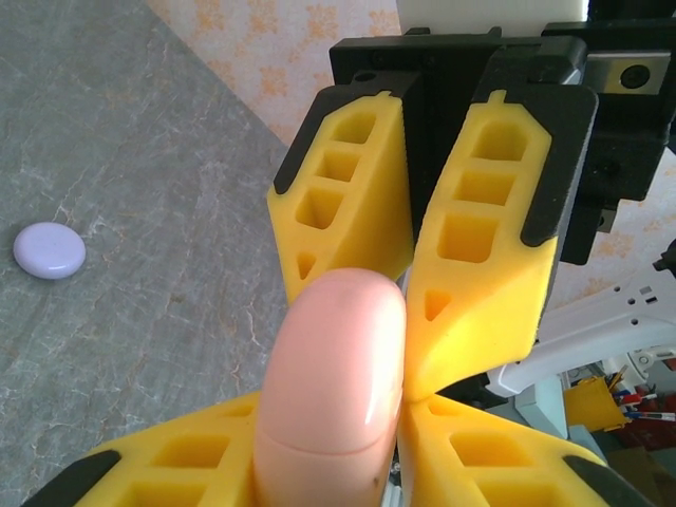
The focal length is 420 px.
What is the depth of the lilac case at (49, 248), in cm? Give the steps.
Physical size ≈ 4.8 cm
Edge pixels: (49, 222), (49, 279)
Size in the image = 279 - 222 = 57 px
Depth = focal length × physical size / size in the image = 420 × 4.8 / 57 = 35.4 cm
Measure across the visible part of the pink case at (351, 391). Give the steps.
Physical size ≈ 2.1 cm
Edge pixels: (264, 381), (401, 398)
Size in the image = √((401 - 264)² + (398 - 381)²) = 138 px
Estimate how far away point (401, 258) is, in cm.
12.9
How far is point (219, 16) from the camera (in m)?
0.649
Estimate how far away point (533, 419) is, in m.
0.734
